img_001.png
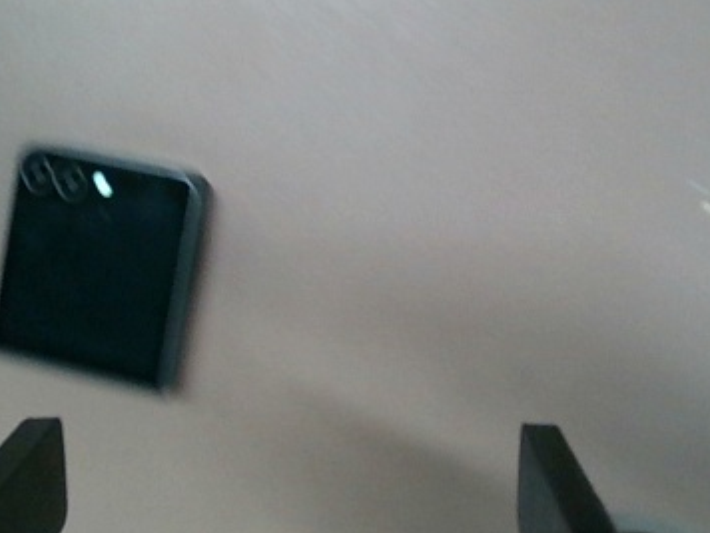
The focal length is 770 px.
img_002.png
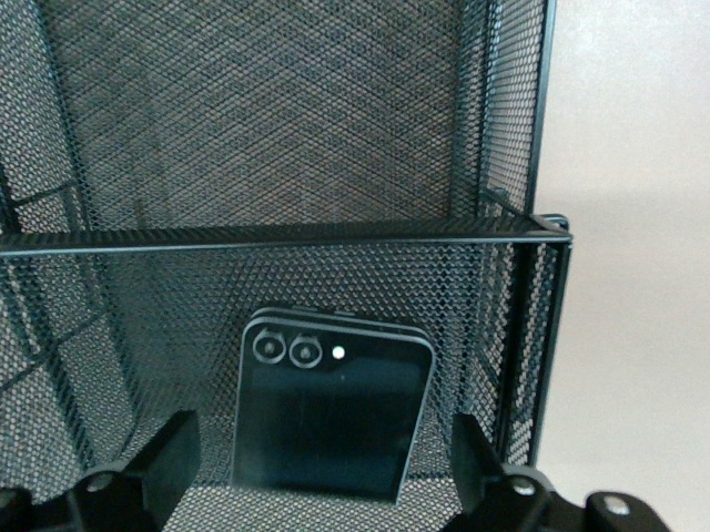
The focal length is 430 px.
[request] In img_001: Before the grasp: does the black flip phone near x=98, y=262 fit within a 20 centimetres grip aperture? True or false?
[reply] True
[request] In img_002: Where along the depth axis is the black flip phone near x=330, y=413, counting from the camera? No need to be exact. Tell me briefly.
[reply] Depth: 17 centimetres.
